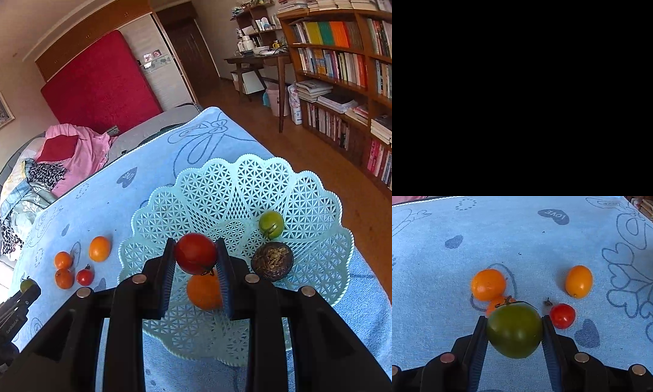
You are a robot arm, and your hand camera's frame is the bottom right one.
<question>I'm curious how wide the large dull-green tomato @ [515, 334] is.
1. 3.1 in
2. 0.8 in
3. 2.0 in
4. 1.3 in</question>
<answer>4. 1.3 in</answer>
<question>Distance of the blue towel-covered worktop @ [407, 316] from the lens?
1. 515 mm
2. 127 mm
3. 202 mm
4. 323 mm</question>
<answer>3. 202 mm</answer>
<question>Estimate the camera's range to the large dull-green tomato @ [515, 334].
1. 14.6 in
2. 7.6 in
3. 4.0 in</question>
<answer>3. 4.0 in</answer>
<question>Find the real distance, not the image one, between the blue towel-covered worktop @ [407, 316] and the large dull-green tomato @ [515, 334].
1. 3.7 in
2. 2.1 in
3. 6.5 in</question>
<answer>3. 6.5 in</answer>
